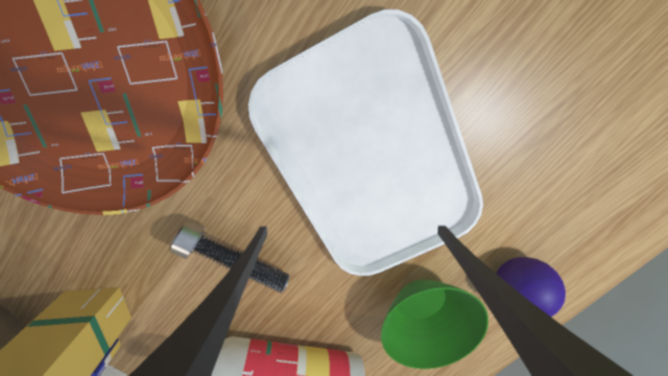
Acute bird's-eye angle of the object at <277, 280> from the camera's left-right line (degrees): 33°
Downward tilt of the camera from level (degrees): 67°
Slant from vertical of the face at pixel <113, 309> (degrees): 0°
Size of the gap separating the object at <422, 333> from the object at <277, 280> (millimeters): 94 mm
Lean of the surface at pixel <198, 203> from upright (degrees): 90°
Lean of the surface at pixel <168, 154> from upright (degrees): 63°
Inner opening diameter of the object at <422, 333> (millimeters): 98 mm
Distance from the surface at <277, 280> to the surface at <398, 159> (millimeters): 152 mm
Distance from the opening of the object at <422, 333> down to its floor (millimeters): 40 mm
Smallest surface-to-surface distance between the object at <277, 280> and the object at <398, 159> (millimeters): 44 mm
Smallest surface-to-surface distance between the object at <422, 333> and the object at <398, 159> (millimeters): 25 mm
